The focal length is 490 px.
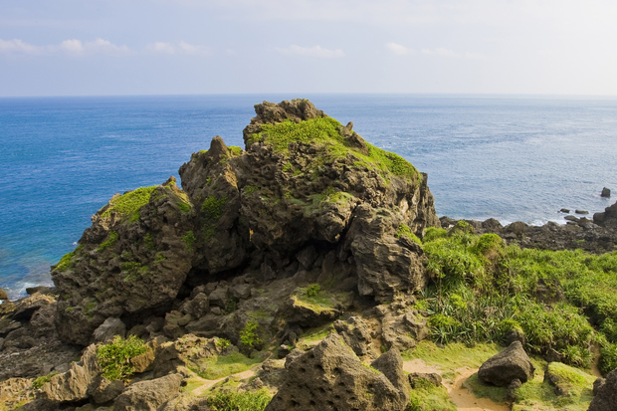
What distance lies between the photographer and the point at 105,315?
1918 centimetres

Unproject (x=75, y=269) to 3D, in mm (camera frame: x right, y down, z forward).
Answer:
(-8759, 2528, 19956)

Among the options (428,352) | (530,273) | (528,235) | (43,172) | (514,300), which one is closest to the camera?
(428,352)

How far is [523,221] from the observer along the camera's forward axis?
4374 centimetres

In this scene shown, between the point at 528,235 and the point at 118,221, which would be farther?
the point at 528,235

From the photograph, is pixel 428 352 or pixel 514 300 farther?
pixel 514 300

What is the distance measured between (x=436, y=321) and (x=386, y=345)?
6.32 ft

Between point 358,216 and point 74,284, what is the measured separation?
1149cm

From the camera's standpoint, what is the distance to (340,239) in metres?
16.8

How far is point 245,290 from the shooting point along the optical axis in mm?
17839

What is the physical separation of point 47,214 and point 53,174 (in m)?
24.2

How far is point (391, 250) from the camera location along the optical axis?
15.0m

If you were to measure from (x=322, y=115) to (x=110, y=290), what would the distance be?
10785mm

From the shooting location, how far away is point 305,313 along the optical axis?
14.6m

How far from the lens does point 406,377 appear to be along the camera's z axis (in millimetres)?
9991

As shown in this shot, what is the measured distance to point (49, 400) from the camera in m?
13.6

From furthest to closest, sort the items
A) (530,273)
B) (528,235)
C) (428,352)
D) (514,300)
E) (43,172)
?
(43,172)
(528,235)
(530,273)
(514,300)
(428,352)

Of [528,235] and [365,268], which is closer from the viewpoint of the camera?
[365,268]

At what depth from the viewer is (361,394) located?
769 centimetres

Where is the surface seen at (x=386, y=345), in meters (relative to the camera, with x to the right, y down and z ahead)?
(2.19, 3.92, 13.12)

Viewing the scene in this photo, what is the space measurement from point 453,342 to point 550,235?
26649mm

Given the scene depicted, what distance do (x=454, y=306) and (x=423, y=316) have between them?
4.09 ft

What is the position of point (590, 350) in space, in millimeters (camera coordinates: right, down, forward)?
(8178, 4199, 12851)
